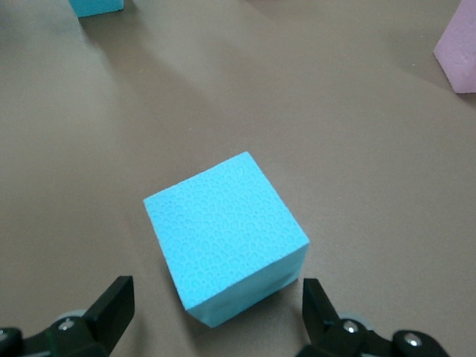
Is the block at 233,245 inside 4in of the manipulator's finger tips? Yes
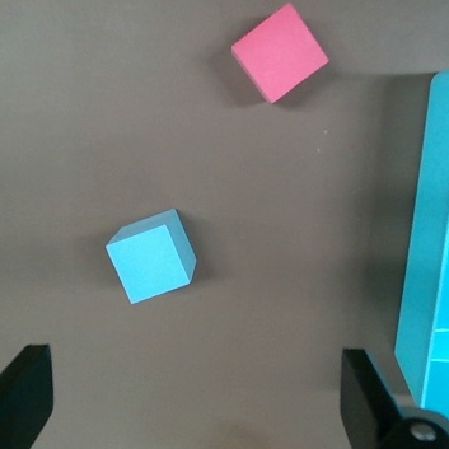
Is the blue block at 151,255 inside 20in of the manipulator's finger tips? Yes
